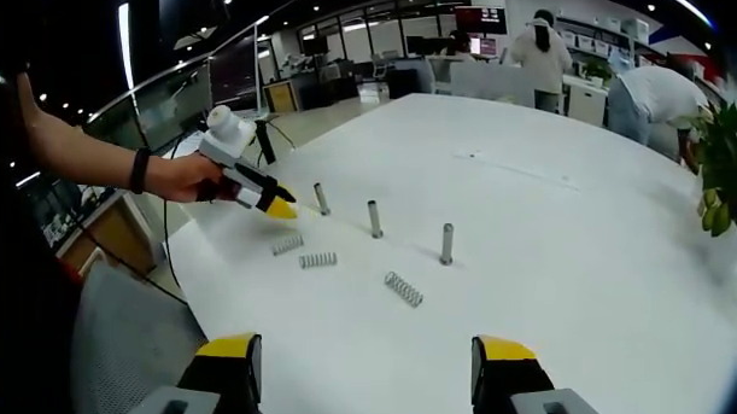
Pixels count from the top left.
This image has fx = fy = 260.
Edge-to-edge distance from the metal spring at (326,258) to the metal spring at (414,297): 0.08 meters
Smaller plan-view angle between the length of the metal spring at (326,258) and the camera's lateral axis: 2°
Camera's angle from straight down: 55°
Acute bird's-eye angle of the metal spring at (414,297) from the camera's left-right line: 52°
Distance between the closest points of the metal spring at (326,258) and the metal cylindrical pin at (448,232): 0.14 meters
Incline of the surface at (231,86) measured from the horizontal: 78°
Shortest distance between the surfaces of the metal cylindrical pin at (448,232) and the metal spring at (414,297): 0.05 meters
